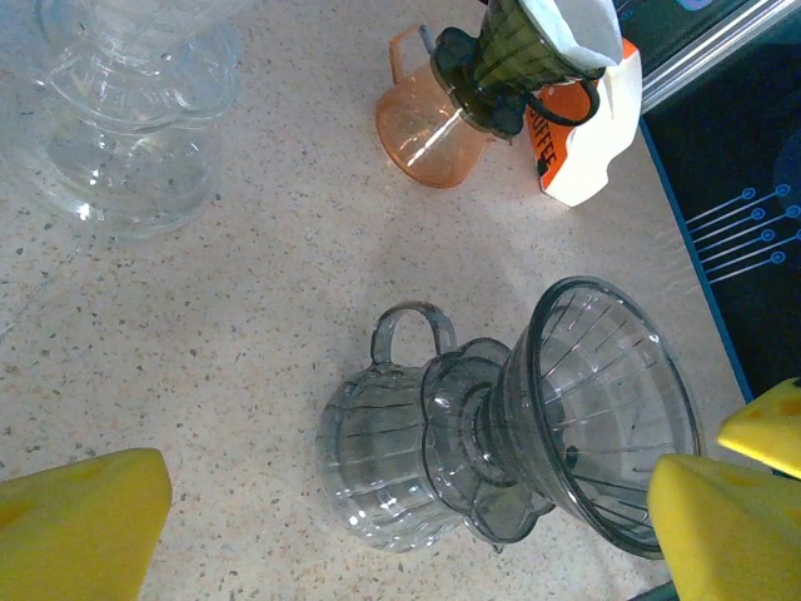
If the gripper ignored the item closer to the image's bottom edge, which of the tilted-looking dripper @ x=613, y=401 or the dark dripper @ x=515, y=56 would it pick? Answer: the dark dripper
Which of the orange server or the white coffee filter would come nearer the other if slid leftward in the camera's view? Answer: the white coffee filter
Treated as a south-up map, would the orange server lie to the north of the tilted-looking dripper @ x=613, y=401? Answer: no
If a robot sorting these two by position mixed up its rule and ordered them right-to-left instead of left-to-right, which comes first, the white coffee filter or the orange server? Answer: the white coffee filter
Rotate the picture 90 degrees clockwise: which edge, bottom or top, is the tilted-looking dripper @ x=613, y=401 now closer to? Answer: bottom
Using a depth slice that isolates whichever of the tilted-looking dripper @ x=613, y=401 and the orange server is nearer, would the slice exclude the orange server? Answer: yes
